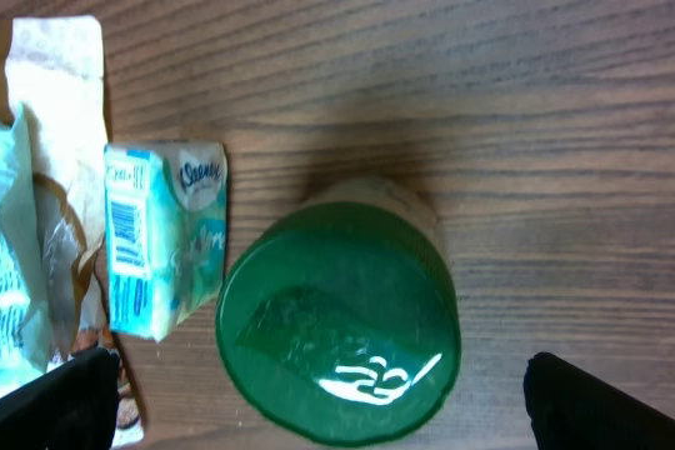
Query: To grab the tissue pack at column 166, row 238, do I steer left or right?
A. left
B. right
Result: A. left
Query: I'd like the distance from the camera to the tissue pack at column 166, row 238.
A. 4in
B. 6in
Result: B. 6in
Query: Estimate depth: the green-lidded jar at column 335, row 318.
A. 2in
B. 4in
Result: B. 4in
